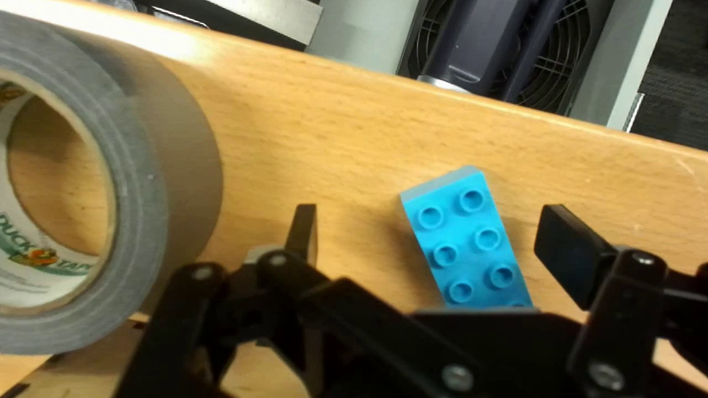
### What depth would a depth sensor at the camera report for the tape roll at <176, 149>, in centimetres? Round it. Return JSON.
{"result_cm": 14}

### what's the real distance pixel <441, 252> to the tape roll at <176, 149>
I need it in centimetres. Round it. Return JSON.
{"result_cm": 11}

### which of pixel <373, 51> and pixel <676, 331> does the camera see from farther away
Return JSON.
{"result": "pixel <373, 51>"}

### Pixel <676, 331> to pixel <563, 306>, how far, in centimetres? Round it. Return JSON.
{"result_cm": 7}

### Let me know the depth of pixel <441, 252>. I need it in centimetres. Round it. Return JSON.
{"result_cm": 17}

